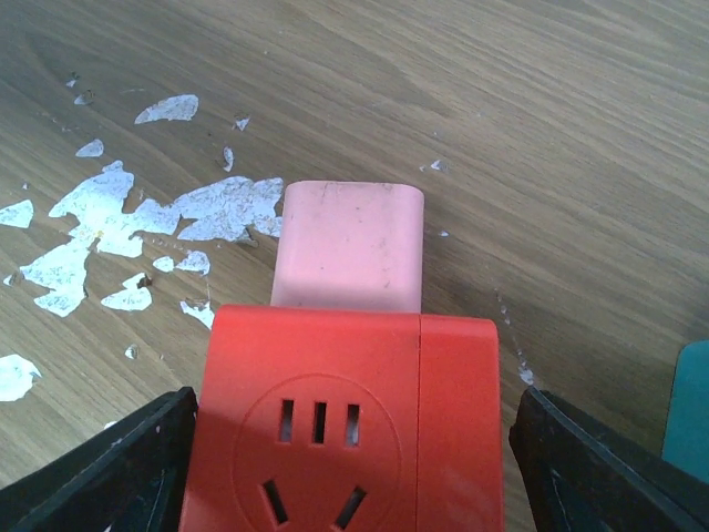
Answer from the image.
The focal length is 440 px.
horizontal and vertical gripper correction for the pink block @ <350, 246> ... Left 0.002 meters, up 0.025 meters.
remaining stroke from fingertips to the pink block @ <350, 246> ... 0.038 meters.
